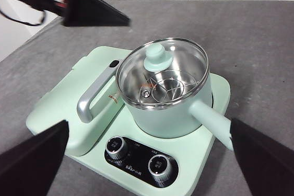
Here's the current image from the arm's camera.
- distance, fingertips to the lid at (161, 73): 269 millimetres.
